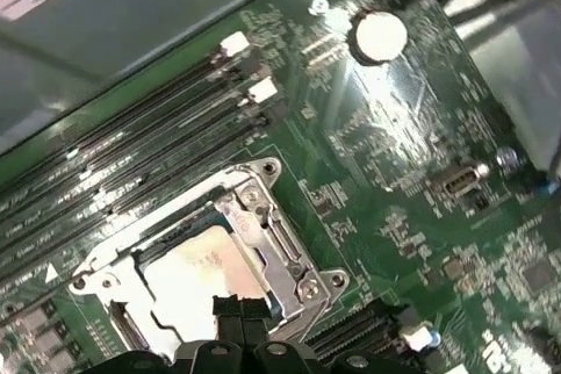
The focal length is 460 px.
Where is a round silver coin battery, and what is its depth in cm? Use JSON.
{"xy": [381, 34], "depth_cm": 18.6}
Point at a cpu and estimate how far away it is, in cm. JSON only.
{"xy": [191, 275], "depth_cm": 18.8}
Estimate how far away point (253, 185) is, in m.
0.190
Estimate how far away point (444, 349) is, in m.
0.197
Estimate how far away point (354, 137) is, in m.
0.194
